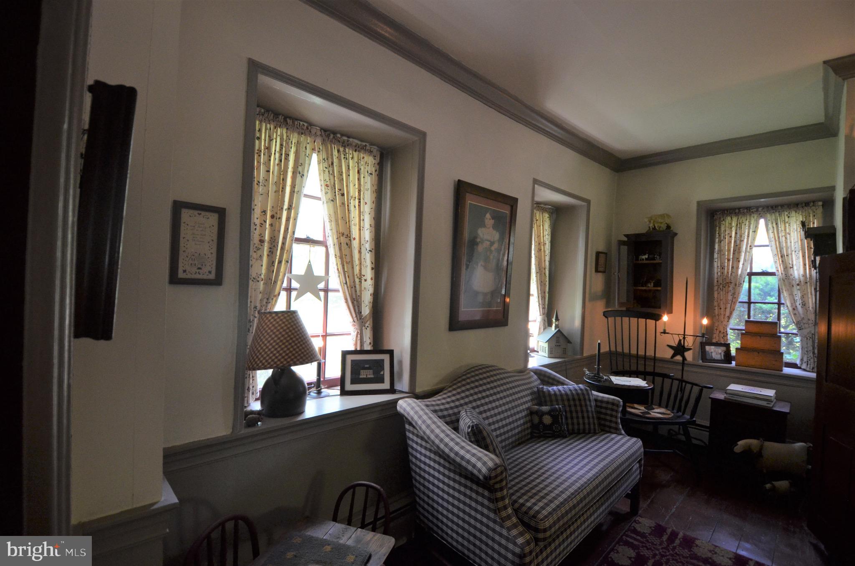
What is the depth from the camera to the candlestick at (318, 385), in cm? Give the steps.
Opposite edges: (318, 360), (326, 396)
Actual span across the view ~ 20.9 cm
Apparent span = sqrt((326 - 318)**2 + (396 - 360)**2) = 37 px
Focal length ~ 360 px
Depth = focal length * actual span / apparent span = 360 * 20.9 / 37 = 203.4 cm
